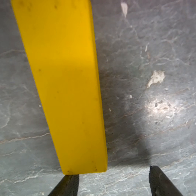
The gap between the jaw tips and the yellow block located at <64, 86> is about 0.07 m.
